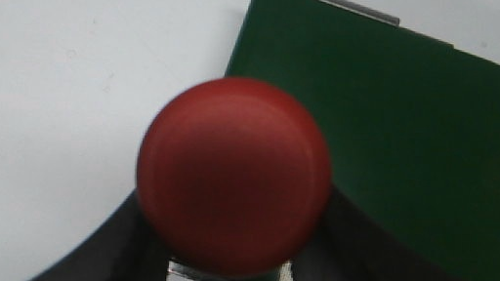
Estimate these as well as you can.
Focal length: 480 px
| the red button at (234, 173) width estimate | 1.5 in |
